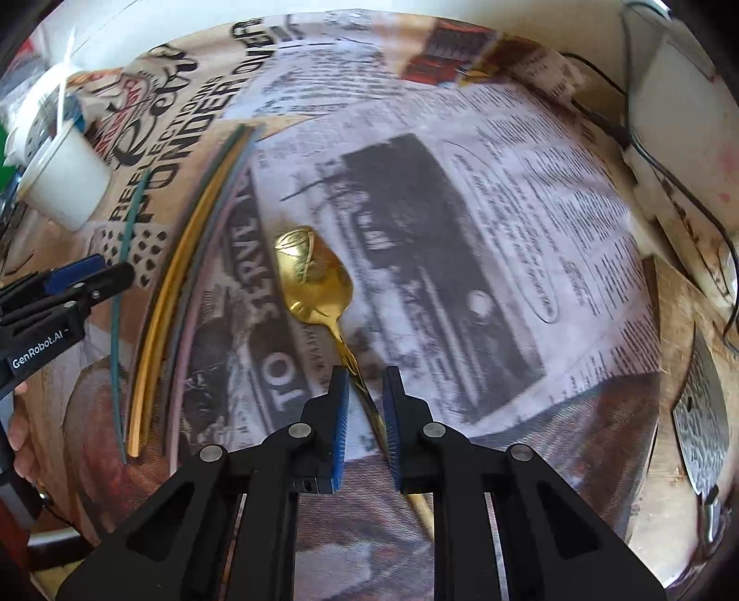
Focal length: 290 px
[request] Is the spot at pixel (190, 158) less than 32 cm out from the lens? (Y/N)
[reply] Y.
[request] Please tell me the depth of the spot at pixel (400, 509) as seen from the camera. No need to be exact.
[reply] Around 11 cm.
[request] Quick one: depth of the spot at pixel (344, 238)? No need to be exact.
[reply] Around 14 cm.
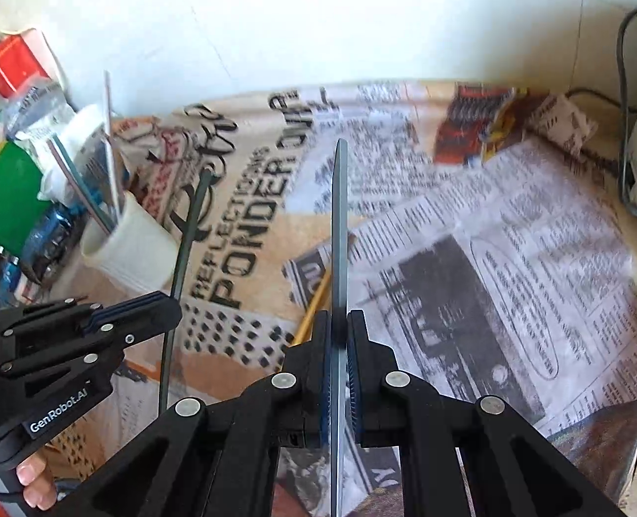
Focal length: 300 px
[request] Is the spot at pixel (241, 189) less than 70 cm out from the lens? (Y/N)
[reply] Y.
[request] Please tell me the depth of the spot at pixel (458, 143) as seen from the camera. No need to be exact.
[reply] Around 28 cm.
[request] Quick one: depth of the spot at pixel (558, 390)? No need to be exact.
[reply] Around 15 cm.
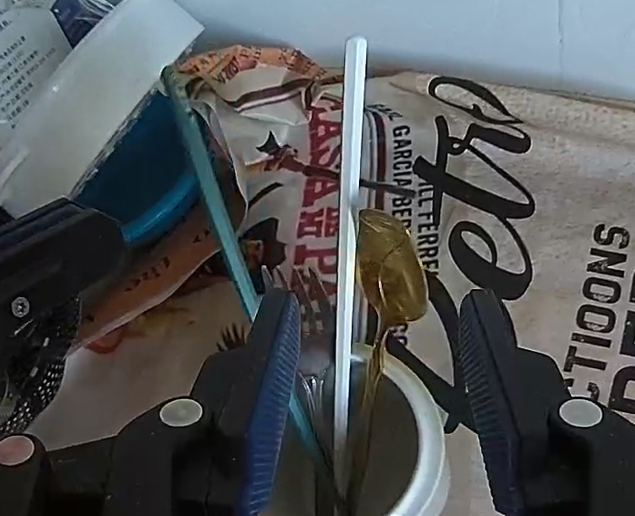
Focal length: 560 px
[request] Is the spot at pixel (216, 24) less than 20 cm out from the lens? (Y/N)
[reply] N.
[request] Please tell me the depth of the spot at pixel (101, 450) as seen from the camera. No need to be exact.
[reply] Around 8 cm.
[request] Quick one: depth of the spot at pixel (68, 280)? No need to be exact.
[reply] Around 13 cm.
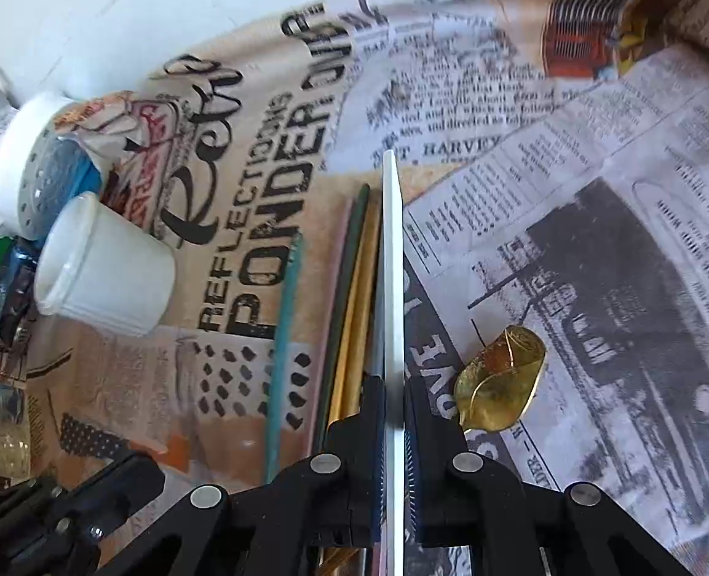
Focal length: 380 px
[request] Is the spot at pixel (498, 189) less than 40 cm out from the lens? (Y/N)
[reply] Y.
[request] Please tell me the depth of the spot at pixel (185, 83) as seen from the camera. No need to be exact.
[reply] Around 34 cm.
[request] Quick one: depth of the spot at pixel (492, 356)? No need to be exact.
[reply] Around 15 cm.
